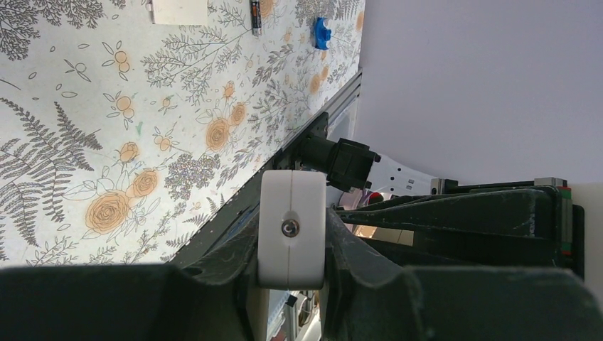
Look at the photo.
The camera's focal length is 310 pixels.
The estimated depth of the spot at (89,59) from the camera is 8.6 inches.
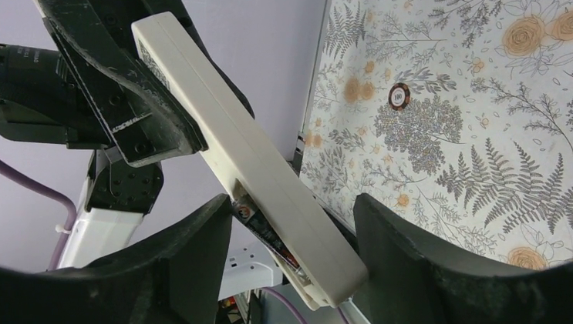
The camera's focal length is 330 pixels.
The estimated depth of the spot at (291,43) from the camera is 29.0 inches.
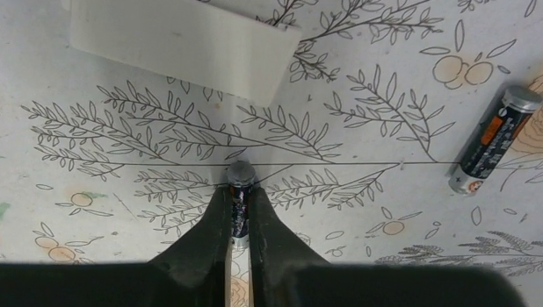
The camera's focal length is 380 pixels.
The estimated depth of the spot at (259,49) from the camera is 4.3 inches.
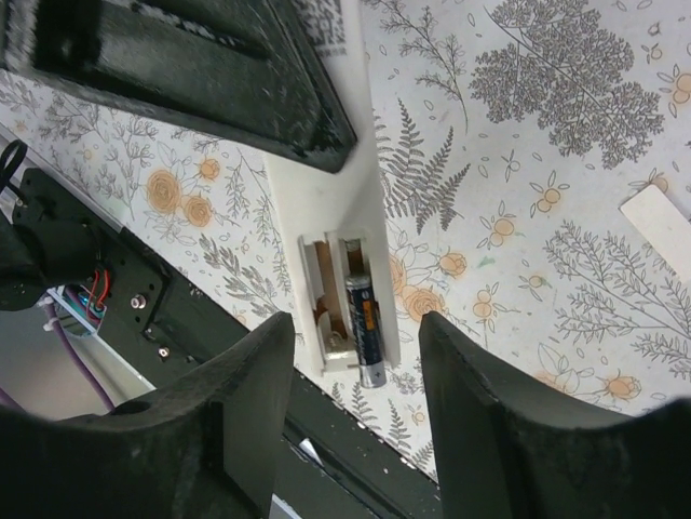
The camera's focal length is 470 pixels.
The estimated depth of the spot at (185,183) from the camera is 16.4 inches.
